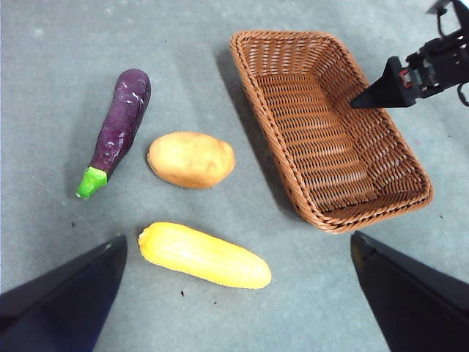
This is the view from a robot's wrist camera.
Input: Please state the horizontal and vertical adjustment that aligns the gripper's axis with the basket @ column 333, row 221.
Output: 0.096 m right and 0.092 m down
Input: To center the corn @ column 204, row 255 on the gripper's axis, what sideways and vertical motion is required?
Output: 0.033 m left and 0.105 m down
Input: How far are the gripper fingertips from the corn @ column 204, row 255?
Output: 0.185 m
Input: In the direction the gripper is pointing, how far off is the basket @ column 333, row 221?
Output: 0.192 m
